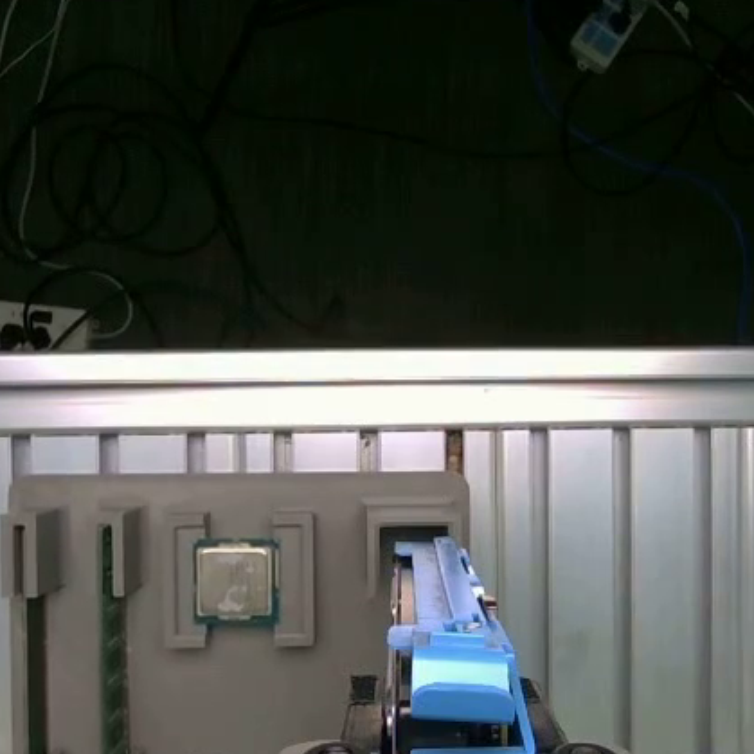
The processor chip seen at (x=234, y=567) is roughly 0.033 m across.
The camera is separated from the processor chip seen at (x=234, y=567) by 0.307 m.
